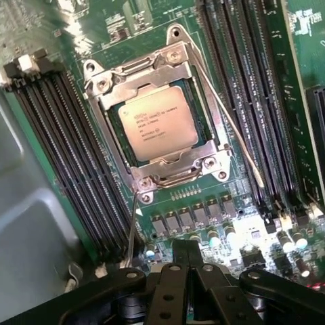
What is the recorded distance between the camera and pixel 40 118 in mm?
180

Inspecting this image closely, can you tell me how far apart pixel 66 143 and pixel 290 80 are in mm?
144

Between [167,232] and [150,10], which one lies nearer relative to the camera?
[150,10]

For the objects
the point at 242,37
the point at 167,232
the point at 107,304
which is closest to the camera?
the point at 107,304

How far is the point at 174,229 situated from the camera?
0.20 m

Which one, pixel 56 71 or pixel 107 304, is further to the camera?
pixel 56 71

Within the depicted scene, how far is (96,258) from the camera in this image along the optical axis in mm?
207

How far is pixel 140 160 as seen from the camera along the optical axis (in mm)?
176

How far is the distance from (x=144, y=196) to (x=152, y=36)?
0.348 ft

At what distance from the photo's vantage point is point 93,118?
7.02 inches

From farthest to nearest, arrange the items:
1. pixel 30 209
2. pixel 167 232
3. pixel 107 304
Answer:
1. pixel 167 232
2. pixel 30 209
3. pixel 107 304

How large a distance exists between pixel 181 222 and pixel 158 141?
63 millimetres

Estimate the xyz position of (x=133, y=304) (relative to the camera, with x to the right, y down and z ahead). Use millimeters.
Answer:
(-10, 50, 93)

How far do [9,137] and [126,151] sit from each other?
7.7 cm

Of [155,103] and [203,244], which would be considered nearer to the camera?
[155,103]

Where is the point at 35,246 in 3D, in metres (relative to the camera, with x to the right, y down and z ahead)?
(-0.080, 0.053, 0.168)

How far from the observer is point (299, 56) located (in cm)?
15.7

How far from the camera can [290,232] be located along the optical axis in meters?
0.19

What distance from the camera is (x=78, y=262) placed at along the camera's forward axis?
0.20 m

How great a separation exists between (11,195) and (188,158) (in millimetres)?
111

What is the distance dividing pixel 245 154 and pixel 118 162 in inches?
3.39

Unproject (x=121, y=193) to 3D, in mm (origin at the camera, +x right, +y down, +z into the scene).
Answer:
(-30, 22, 194)

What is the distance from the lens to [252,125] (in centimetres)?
16.6
